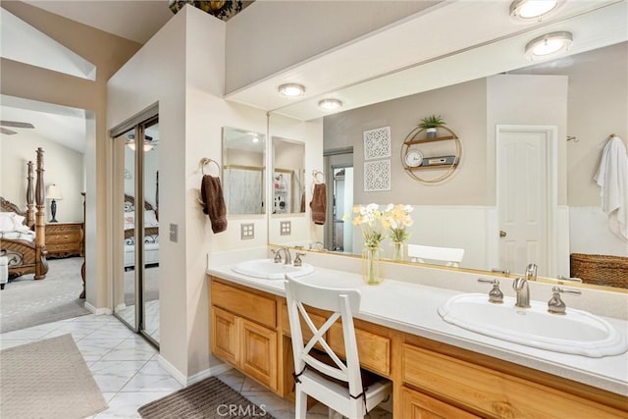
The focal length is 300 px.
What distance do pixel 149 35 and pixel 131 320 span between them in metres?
3.34

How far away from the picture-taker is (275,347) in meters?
1.76

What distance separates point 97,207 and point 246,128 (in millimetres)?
2288

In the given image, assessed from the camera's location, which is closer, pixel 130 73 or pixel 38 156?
pixel 130 73

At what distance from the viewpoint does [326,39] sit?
66.5 inches

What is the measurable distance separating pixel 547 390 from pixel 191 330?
6.71 feet

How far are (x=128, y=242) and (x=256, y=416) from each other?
2.32 metres

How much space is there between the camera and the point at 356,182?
83.4 inches

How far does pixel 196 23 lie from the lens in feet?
7.11

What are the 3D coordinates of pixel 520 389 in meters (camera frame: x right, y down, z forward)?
(0.66, 0.57, 0.96)

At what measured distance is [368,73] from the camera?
1.88 meters

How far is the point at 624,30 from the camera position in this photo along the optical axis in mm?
1269

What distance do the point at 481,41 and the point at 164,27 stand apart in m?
2.24

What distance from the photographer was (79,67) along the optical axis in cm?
367

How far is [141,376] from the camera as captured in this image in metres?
2.30

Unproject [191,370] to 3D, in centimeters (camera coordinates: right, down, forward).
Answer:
(-88, 116, 218)

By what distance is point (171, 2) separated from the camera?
8.19 feet

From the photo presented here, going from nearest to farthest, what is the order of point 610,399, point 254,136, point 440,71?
1. point 610,399
2. point 440,71
3. point 254,136

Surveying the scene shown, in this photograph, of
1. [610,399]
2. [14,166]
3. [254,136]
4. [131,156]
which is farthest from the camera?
[14,166]

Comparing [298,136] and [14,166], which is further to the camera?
[14,166]

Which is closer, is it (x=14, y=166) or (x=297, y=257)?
(x=297, y=257)

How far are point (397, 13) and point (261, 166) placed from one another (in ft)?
5.17

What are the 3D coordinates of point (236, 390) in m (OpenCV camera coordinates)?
(-0.54, 1.27, 2.12)
